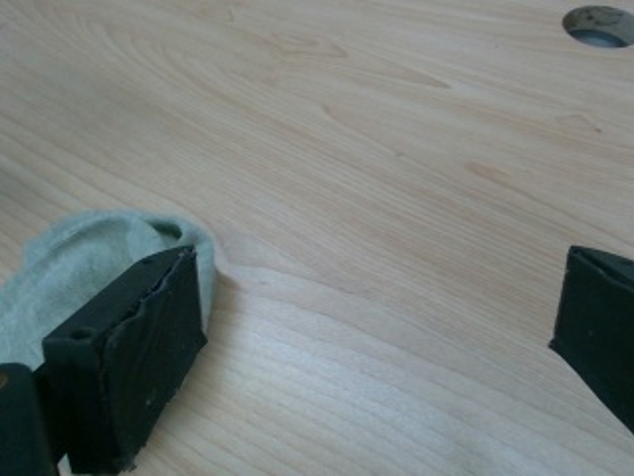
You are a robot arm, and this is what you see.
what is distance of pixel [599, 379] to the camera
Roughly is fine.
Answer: around 3 inches
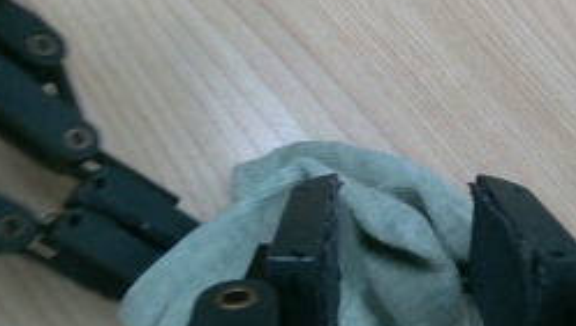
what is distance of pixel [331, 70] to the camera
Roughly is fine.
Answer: around 7 inches
